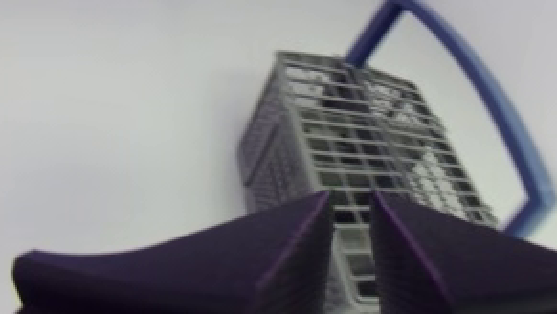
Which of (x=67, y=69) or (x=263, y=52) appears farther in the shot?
(x=263, y=52)

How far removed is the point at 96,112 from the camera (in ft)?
1.268

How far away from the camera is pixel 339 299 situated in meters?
0.232

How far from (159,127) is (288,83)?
152 millimetres

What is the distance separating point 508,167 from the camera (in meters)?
0.596

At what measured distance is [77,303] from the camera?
0.047 m

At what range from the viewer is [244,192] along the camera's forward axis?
39.2 cm

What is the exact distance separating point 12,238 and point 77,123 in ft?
0.426

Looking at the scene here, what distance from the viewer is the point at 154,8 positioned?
52.8 cm

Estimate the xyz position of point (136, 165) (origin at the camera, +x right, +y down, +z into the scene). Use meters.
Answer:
(-0.124, 0.011, 0.368)

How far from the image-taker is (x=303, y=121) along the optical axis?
0.986 ft

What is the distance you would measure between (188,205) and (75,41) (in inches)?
9.11

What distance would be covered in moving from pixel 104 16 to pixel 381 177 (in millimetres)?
384

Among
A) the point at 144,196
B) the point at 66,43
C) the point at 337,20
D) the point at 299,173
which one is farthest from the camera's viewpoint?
the point at 337,20

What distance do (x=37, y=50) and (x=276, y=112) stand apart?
27.8 centimetres

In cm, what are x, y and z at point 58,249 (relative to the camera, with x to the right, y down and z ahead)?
(-16.5, 7.4, 29.1)

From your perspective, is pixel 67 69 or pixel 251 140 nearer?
pixel 251 140

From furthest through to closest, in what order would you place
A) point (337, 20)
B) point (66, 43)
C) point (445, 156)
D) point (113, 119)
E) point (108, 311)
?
point (337, 20)
point (66, 43)
point (113, 119)
point (445, 156)
point (108, 311)

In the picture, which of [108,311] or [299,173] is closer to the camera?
[108,311]

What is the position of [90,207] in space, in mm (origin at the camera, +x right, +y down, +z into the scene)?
(-150, 44, 324)

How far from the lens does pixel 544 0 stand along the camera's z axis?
0.621 meters

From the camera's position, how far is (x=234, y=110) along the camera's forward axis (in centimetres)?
46.4

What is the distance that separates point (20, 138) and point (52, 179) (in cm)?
5.1
